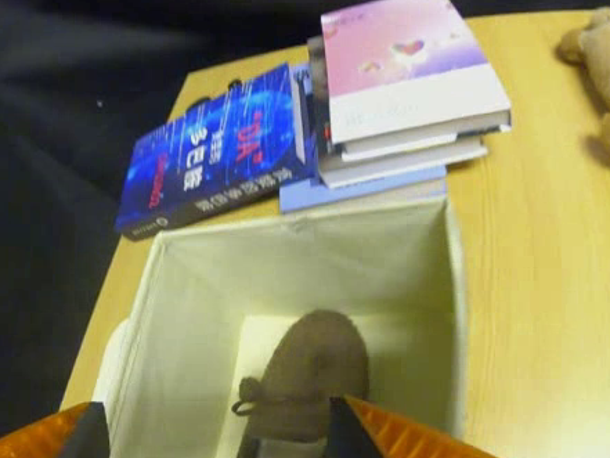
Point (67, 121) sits 829 mm from the camera.
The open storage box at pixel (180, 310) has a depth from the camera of 302 mm.
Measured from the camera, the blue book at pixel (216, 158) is 484 mm away.
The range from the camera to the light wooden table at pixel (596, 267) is 332 mm.
